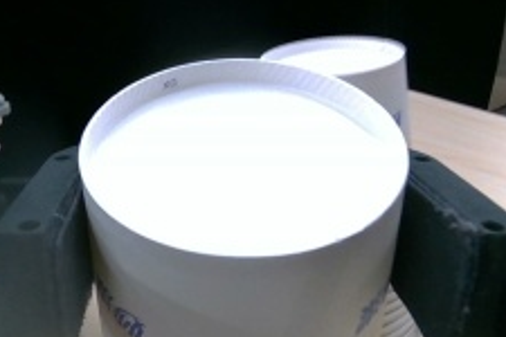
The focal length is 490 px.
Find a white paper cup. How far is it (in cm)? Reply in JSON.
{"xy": [244, 153], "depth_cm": 8.4}
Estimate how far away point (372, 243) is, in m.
0.07
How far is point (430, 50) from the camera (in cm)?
136.2
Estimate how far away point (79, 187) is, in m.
0.09
